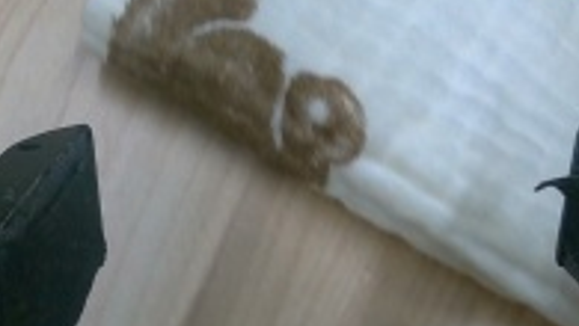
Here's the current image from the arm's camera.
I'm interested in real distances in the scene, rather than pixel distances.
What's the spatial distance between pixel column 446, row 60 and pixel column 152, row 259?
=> 7.8 centimetres
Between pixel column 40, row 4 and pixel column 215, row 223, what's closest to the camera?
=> Pixel column 215, row 223
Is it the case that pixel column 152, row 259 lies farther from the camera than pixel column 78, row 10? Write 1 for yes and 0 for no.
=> 0
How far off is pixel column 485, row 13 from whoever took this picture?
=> 15.1 centimetres
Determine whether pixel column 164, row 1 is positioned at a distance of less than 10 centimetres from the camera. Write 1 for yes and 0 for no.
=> 0
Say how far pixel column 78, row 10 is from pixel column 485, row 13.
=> 9.6 centimetres
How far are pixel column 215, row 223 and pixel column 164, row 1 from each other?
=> 5.3 centimetres
